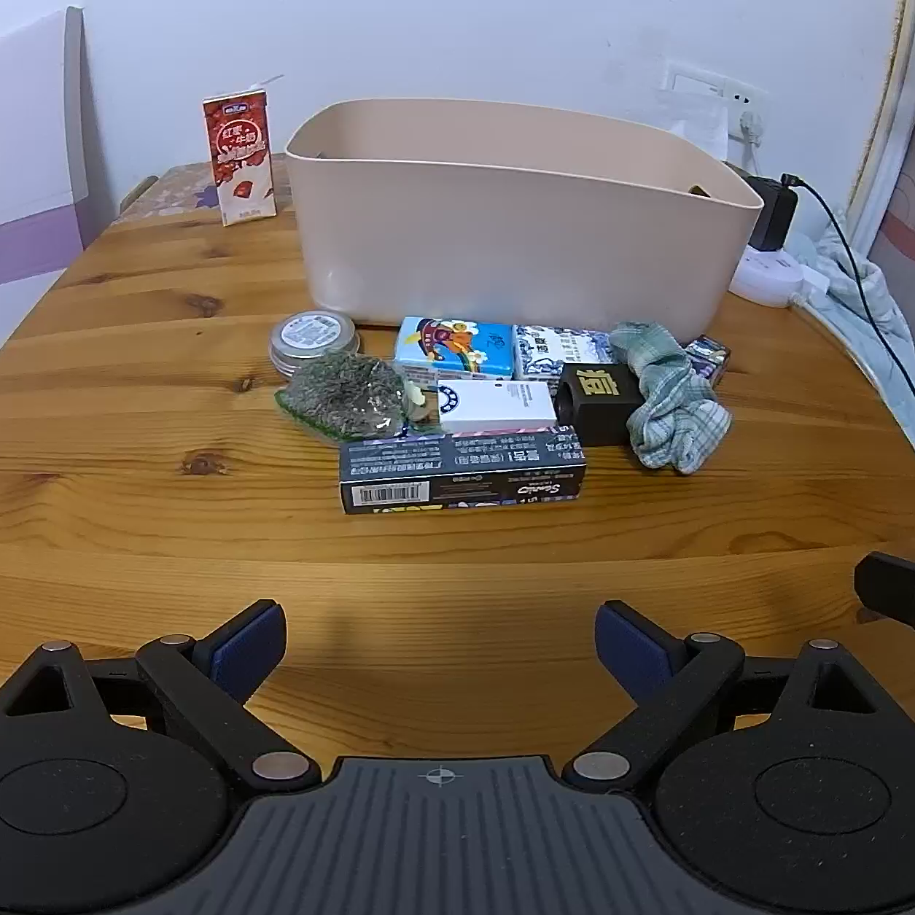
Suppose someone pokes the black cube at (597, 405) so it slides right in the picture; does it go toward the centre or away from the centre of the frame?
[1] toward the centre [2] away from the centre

2

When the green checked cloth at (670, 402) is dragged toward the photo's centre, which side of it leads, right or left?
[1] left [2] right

1

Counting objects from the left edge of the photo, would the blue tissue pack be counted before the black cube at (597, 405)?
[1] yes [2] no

1

